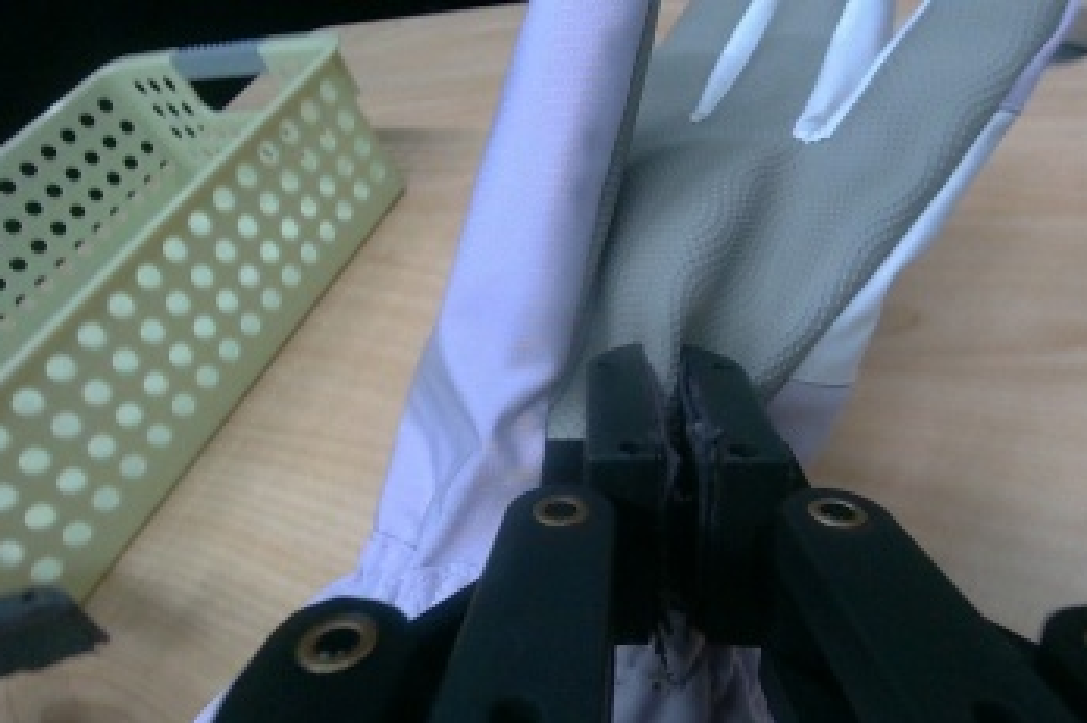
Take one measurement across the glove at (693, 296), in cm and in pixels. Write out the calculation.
Real size ≈ 8.1 cm
Edge pixels: (469, 218), (859, 355)
Apparent size = √((859 - 469)² + (355 - 218)²) = 413 px
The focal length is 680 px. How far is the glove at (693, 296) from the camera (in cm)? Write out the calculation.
Depth = focal length × real size / apparent size = 680 × 8.1 / 413 = 13.3 cm
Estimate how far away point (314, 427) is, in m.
0.283
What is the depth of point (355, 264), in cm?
34.5
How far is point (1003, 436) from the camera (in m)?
0.193
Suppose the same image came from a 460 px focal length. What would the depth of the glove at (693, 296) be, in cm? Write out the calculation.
Depth = focal length × real size / apparent size = 460 × 8.1 / 413 = 9.0 cm
